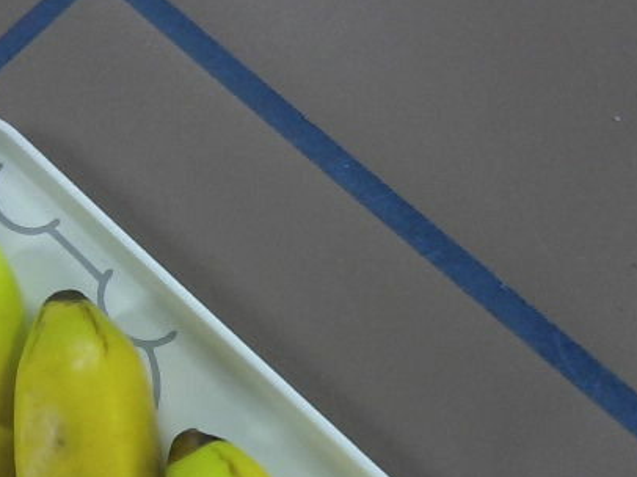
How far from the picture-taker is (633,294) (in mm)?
212

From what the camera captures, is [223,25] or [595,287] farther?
[223,25]

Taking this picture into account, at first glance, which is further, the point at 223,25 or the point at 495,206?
the point at 223,25

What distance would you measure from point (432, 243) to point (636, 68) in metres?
0.086

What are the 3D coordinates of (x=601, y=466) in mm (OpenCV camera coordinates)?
(78, 63, 198)

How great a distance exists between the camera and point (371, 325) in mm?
216

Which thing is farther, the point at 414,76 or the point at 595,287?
the point at 414,76

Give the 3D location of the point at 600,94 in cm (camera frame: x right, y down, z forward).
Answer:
(8.8, -4.5, 23.2)

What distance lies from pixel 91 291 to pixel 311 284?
0.069m

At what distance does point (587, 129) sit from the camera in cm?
22.9

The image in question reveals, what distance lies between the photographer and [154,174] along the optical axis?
0.238 meters

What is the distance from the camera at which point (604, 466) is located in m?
0.198

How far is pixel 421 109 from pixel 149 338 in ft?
0.366

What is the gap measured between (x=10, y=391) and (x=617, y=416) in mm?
168

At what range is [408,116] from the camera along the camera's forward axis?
0.775 feet

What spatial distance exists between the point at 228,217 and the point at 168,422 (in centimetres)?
6.6

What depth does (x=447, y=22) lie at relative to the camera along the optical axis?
0.245m

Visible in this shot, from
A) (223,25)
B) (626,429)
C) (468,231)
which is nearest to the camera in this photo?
(626,429)

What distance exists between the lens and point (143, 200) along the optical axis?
236 mm

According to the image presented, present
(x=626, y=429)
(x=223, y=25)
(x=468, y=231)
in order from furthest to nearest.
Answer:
(x=223, y=25) → (x=468, y=231) → (x=626, y=429)

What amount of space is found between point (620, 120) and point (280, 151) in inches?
4.19

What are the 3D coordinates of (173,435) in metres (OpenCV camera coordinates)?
(-0.042, 0.057, 0.210)

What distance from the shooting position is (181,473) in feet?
0.585
